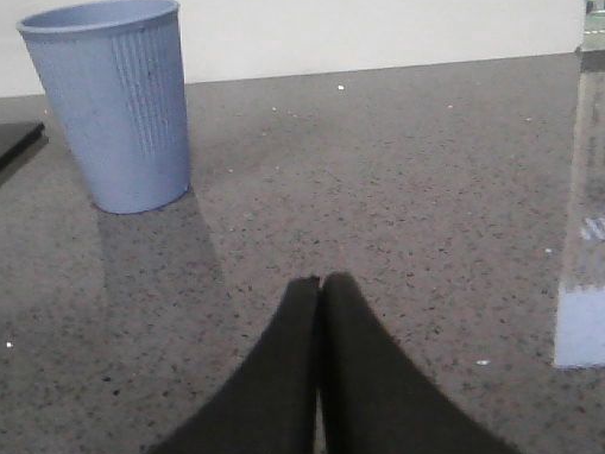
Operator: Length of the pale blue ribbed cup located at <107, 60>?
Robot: Around 0.125m, longest side.
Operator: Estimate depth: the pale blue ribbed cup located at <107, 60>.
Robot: It's 0.287m away.
